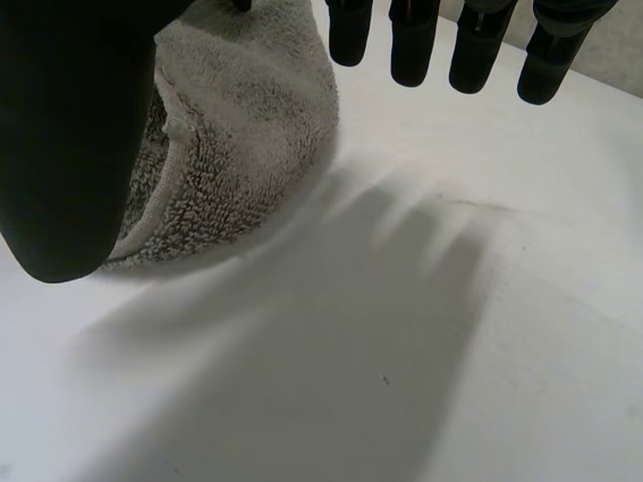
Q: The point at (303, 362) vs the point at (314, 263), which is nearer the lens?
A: point at (303, 362)
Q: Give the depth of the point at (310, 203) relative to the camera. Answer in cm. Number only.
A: 21.1
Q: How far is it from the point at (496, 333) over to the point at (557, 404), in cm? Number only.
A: 3.1
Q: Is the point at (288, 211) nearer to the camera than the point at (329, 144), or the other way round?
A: point at (288, 211)
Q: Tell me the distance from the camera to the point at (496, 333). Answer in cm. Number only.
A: 17.0
